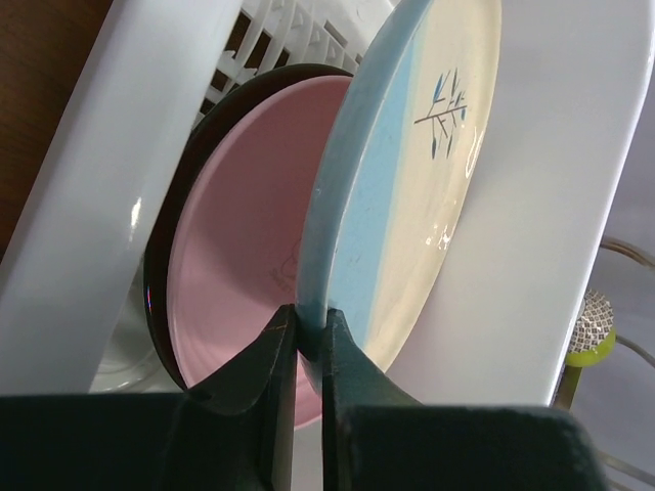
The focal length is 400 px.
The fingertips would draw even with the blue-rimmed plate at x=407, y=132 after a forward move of 6.3 centimeters.
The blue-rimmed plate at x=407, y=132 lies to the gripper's right.
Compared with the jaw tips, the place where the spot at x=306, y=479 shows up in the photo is lower.
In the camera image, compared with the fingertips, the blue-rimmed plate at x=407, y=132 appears higher.
